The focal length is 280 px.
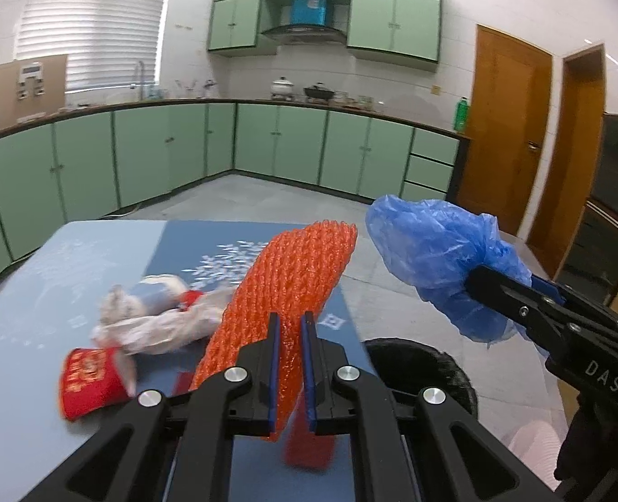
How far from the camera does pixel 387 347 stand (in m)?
0.60

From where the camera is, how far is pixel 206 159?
88.99 inches

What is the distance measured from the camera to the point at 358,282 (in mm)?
1331

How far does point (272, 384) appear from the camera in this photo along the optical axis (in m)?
0.08

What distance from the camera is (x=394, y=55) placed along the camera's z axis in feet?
5.97

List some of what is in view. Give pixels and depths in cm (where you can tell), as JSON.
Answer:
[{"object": "blue table", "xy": [40, 275]}, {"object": "bag", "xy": [431, 252], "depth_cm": 14.2}, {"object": "red packet", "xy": [90, 375], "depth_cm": 18.0}, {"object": "crumpled white wrapper", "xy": [154, 325], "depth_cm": 23.4}, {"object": "black-lined trash bin", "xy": [426, 375], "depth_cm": 59.1}, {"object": "orange foam net sleeve", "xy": [290, 275]}]

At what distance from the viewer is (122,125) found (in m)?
1.36

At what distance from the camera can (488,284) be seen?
125 millimetres

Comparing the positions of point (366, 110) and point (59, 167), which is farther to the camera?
point (366, 110)

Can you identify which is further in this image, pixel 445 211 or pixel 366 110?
pixel 366 110

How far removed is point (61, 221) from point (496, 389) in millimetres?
2316

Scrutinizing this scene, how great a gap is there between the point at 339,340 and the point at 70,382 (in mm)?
306

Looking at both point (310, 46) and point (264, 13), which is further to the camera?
point (310, 46)

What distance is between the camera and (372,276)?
1.39 m

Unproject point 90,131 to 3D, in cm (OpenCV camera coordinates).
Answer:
(-127.1, -70.8, 115.1)

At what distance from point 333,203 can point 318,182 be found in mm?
302

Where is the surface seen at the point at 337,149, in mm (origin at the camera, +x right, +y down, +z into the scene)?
(246, -852, 2230)

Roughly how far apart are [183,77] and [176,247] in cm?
261.7
